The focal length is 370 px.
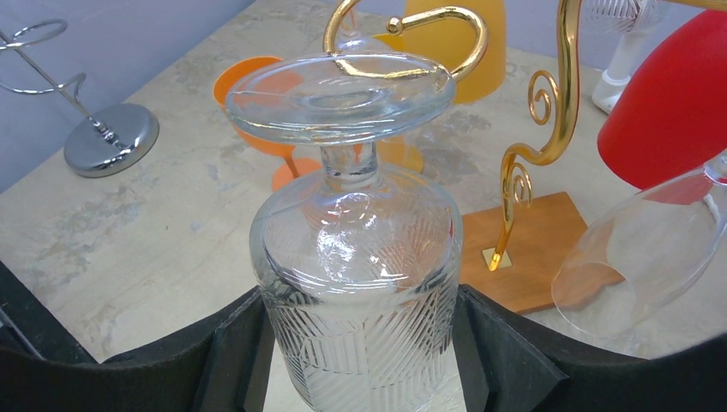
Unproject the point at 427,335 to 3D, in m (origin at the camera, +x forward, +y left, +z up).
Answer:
(0.112, -0.017, -0.037)

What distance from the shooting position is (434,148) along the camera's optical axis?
51.5cm

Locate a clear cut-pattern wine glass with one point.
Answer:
[361,257]

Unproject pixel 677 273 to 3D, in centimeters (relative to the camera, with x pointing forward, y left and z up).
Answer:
(17.9, -14.9, -3.0)

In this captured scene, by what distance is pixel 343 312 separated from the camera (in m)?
0.098

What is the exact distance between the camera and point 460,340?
0.390 ft

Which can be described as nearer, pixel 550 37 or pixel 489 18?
pixel 489 18

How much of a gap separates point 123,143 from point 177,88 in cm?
15.1

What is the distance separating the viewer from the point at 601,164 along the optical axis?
466 mm

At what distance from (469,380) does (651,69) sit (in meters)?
0.209

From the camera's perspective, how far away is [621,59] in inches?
17.73

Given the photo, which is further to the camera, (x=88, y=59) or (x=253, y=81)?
(x=88, y=59)

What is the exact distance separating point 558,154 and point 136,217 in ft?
1.734

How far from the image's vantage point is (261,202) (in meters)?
0.501

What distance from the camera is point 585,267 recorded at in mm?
228

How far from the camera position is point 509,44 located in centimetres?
61.5

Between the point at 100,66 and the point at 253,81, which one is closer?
the point at 253,81

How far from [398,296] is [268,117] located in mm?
55
